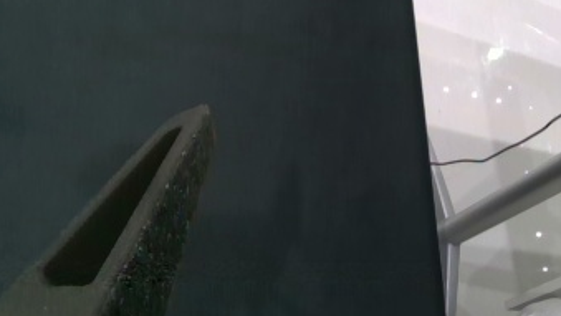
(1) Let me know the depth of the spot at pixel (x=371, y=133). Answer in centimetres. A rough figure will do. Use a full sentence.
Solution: The spot at pixel (x=371, y=133) lies at roughly 46 cm from the camera.
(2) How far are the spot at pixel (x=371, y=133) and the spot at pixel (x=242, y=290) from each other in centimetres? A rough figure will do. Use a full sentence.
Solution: distance from the spot at pixel (x=371, y=133) to the spot at pixel (x=242, y=290) is roughly 17 cm
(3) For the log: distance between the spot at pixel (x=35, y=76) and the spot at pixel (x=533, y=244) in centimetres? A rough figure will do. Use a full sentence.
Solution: As the crow flies, the spot at pixel (x=35, y=76) to the spot at pixel (x=533, y=244) is 143 cm.
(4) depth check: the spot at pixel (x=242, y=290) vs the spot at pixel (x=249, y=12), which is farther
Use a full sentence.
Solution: Ranking the spot at pixel (x=242, y=290) and the spot at pixel (x=249, y=12) by depth, the farther comes out as the spot at pixel (x=249, y=12).
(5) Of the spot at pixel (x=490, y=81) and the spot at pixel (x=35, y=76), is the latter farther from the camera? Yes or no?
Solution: No.
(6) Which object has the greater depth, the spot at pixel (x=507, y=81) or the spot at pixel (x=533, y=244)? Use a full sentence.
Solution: From the camera's viewpoint, the farther of the spot at pixel (x=507, y=81) and the spot at pixel (x=533, y=244) is the spot at pixel (x=507, y=81).
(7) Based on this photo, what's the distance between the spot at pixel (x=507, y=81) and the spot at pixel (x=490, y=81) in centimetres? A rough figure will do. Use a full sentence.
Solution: The spot at pixel (x=507, y=81) and the spot at pixel (x=490, y=81) are 8 cm apart.
